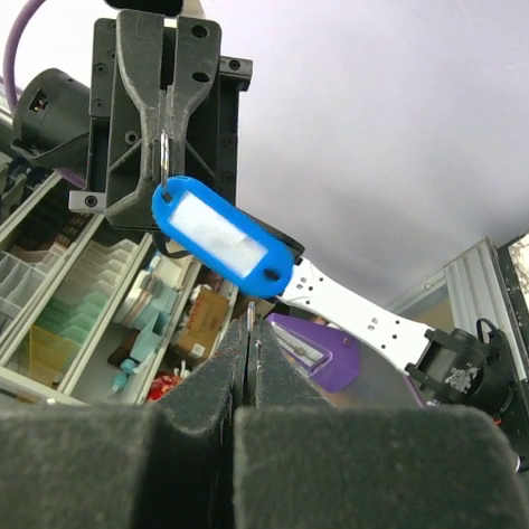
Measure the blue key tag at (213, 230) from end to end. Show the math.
Real span ≈ 4.8 cm
Opposite edges: (156, 189), (287, 284)
Span in pixels = √((287 - 156)² + (284 - 189)²) = 162 px
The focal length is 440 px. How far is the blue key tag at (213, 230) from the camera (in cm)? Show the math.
Distance = focal length · real span / span in pixels = 440 · 4.8 / 162 = 13.0 cm
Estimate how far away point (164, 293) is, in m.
2.459
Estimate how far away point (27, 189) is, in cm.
246.0
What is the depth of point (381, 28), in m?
0.560
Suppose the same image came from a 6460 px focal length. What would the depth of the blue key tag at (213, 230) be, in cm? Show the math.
Distance = focal length · real span / span in pixels = 6460 · 4.8 / 162 = 191.4 cm
